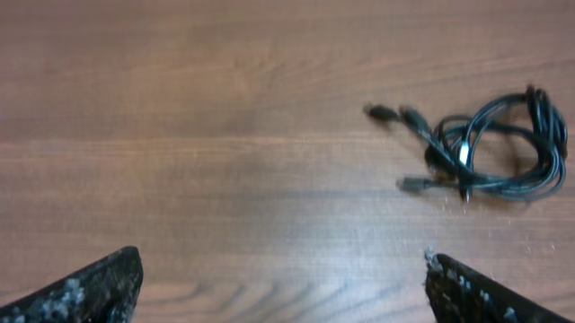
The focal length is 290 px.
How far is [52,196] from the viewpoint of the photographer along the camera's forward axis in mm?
317

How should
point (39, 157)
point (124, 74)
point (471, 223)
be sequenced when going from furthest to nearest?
point (124, 74) > point (39, 157) > point (471, 223)

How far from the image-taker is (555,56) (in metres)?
0.380

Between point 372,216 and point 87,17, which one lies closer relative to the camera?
point 372,216

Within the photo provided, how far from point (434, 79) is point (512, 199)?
0.554ft

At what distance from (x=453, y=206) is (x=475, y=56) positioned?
22.7cm

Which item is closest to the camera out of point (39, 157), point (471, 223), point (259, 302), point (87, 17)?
point (259, 302)

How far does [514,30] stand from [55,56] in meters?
0.663

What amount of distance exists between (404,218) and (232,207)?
17.4 cm

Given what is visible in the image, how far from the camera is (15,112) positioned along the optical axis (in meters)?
0.377

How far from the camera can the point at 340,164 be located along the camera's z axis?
31.9cm

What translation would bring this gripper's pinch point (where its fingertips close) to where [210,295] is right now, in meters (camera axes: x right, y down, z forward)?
(-0.069, 0.087, 0.168)

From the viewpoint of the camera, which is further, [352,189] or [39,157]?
[39,157]

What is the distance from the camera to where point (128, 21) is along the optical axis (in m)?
0.456

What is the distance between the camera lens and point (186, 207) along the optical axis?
0.998 feet

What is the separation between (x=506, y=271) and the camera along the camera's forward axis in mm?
261

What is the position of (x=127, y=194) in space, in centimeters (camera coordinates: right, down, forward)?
(-17.4, 3.5, 31.4)

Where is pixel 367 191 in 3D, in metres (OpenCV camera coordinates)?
(0.082, 0.031, 0.303)

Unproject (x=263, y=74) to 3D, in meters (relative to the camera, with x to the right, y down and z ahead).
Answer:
(-0.033, -0.116, 0.387)

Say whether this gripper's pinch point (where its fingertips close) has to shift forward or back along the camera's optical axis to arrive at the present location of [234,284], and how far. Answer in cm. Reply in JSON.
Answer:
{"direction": "forward", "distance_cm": 17.1}

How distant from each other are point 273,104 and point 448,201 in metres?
0.223

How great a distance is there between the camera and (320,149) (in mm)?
330

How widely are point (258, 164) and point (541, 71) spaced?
0.379 meters

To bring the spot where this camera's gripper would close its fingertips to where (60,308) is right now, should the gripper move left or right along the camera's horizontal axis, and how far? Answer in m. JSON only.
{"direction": "left", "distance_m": 0.048}

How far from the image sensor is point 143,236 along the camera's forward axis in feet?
0.957

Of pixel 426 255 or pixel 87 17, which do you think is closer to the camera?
pixel 426 255

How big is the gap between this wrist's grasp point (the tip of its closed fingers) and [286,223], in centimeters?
19.8
